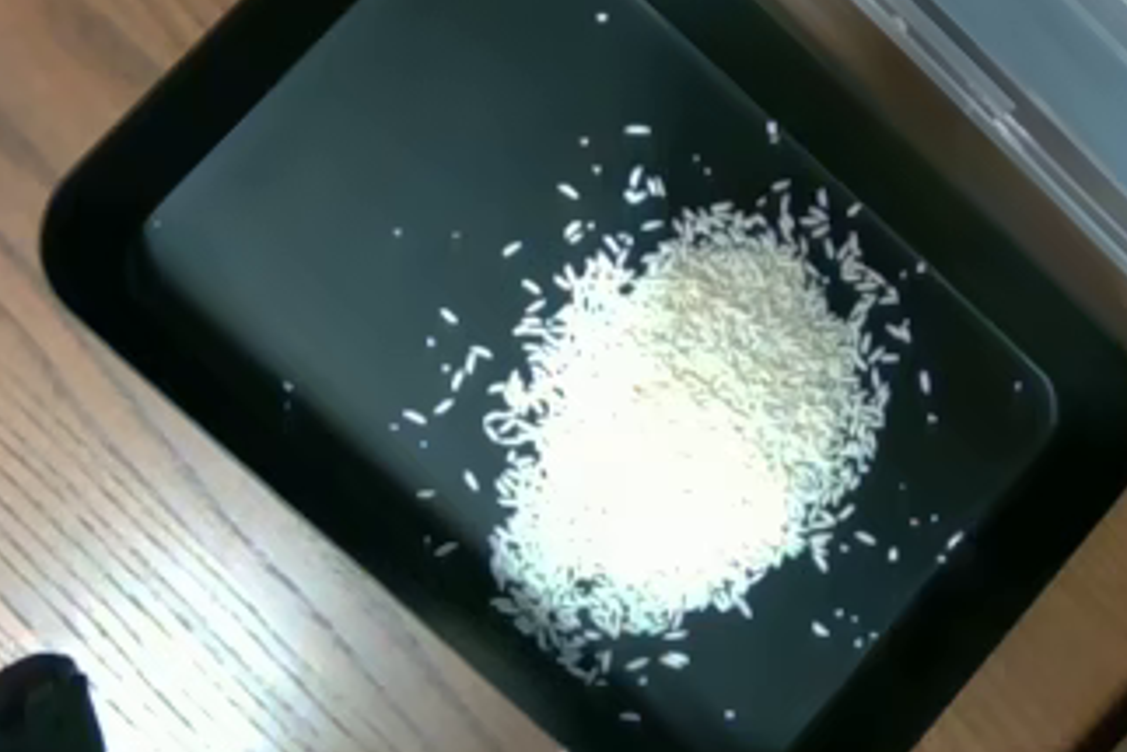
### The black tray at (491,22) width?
20.3cm

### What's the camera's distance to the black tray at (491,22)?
34.8cm

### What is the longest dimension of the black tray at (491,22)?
28.7cm

